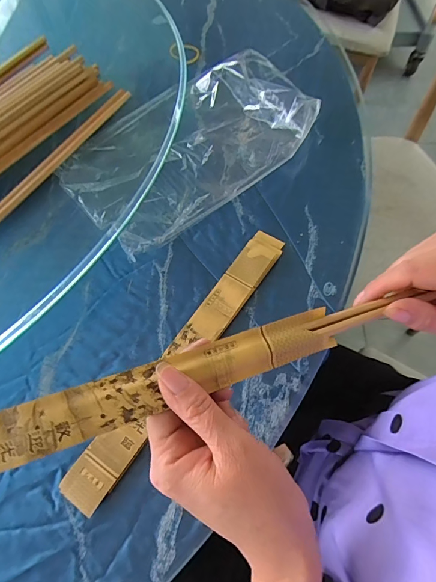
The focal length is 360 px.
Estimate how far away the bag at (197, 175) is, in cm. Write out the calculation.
Endpoints: (88, 217), (290, 80)
Actual span ≈ 27.9 cm
Span in pixels = √((290 − 88)² + (217 − 80)²) = 244 px
Distance = focal length × actual span ÷ span in pixels = 360 × 27.9 ÷ 244 = 41.2 cm
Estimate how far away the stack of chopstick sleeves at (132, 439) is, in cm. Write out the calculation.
Endpoints: (276, 238), (72, 504)
Actual span ≈ 29.4 cm
Span in pixels = √((276 − 72)² + (504 − 238)²) = 335 px
Distance = focal length × actual span ÷ span in pixels = 360 × 29.4 ÷ 335 = 31.6 cm
